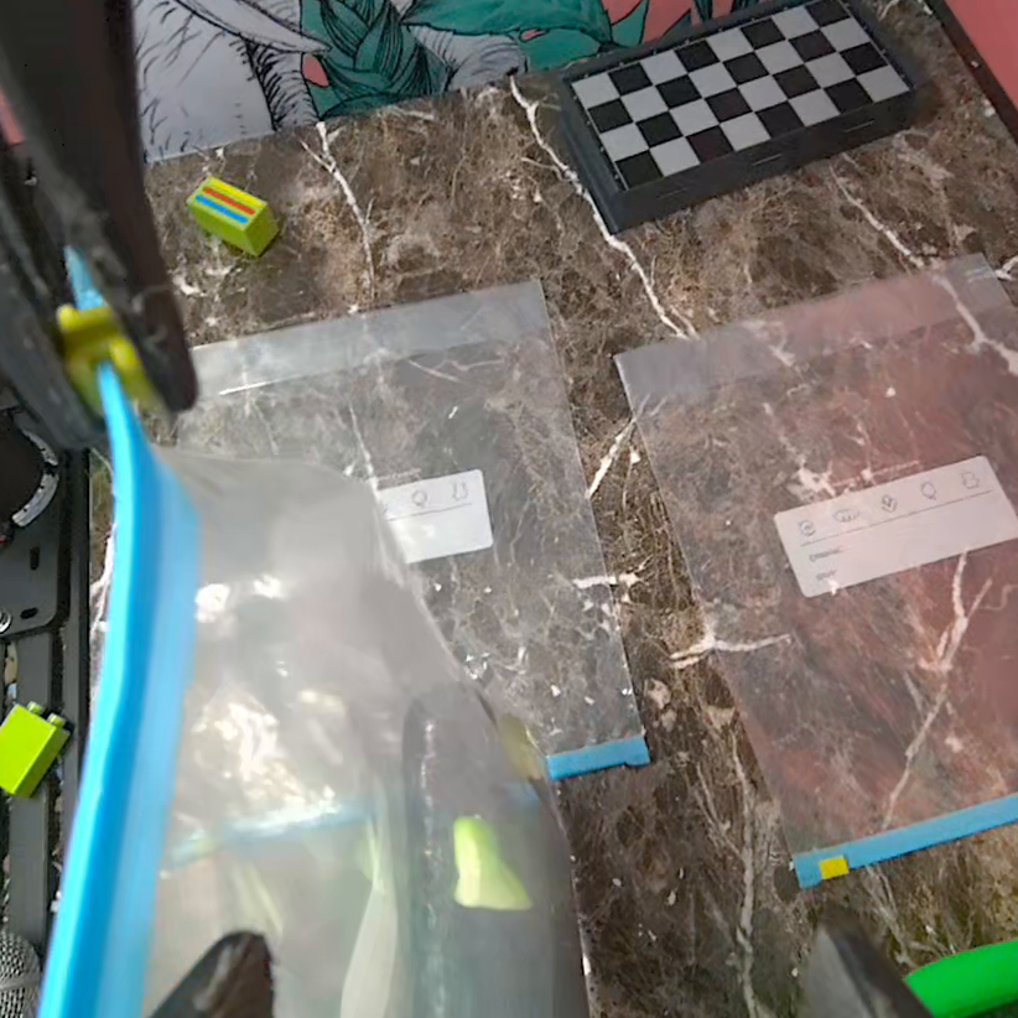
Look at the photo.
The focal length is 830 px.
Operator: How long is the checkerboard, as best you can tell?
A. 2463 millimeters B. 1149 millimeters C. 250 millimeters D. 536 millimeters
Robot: C
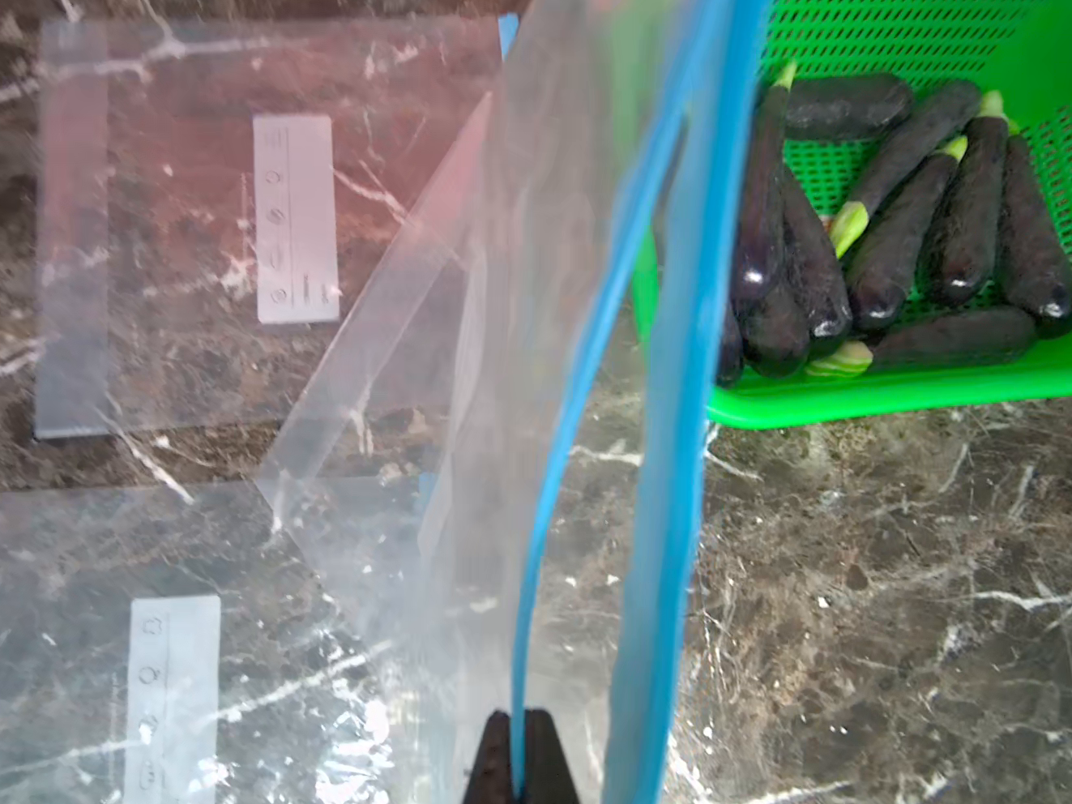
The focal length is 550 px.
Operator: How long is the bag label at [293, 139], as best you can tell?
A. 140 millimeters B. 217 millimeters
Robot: A
